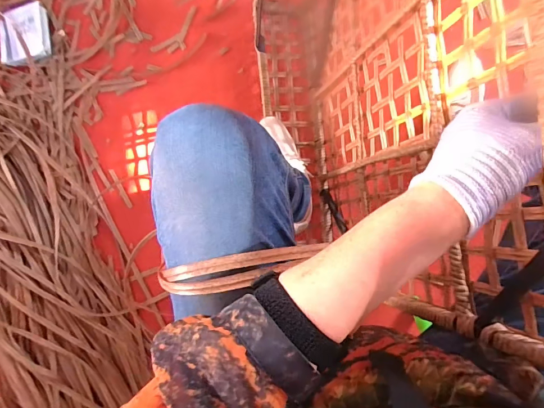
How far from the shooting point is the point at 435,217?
21.5cm

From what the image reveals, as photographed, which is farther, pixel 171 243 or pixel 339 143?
pixel 339 143

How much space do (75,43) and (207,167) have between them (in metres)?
0.84

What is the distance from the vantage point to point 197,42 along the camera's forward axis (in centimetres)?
85.9

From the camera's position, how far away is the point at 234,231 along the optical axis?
29.3 centimetres

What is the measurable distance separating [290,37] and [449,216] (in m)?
0.78

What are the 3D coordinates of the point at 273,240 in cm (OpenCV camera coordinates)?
(0.2, 3.4, 32.1)

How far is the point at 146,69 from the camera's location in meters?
0.88

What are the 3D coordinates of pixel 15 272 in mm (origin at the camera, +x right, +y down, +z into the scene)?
(-645, 172, 881)

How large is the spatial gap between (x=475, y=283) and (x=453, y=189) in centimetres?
24.1

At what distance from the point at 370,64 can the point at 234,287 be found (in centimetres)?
46.7

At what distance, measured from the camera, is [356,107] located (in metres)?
0.64

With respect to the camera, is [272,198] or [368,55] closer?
[272,198]

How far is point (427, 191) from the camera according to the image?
0.734 feet

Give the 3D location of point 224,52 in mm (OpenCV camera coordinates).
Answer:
(-114, -364, 850)

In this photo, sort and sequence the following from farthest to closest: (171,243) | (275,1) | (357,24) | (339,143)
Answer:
(275,1)
(339,143)
(357,24)
(171,243)

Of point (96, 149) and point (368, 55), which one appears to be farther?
point (96, 149)

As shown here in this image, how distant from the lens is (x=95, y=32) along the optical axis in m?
0.88

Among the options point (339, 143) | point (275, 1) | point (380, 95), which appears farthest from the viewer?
point (275, 1)

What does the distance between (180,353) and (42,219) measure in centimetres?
83.9

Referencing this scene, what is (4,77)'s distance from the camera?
0.90 metres

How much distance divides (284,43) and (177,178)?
678mm

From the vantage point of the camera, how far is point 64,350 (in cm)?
87.3
